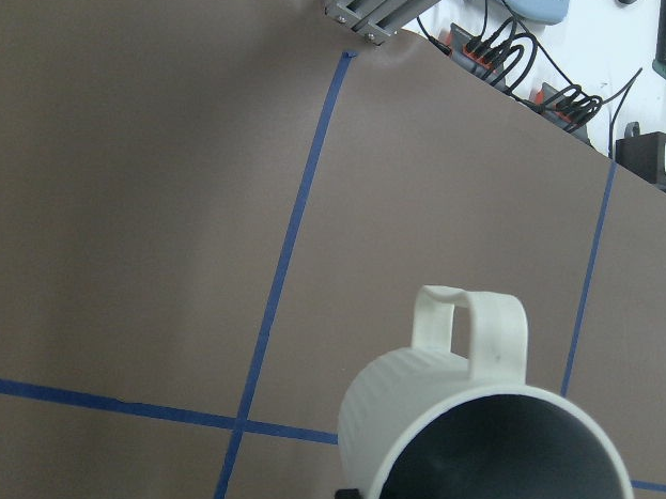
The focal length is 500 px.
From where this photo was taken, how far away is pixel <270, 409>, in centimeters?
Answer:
The depth is 43.5 centimeters.
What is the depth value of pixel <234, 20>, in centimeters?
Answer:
42.0 centimeters from the camera.
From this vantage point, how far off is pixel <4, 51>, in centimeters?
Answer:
The camera is 34.6 centimeters from pixel <4, 51>.
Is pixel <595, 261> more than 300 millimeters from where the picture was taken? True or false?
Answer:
True.
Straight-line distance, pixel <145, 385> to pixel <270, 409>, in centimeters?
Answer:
Around 10.9 centimeters, point to point.
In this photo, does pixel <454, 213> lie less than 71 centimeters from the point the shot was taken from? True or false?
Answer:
True.
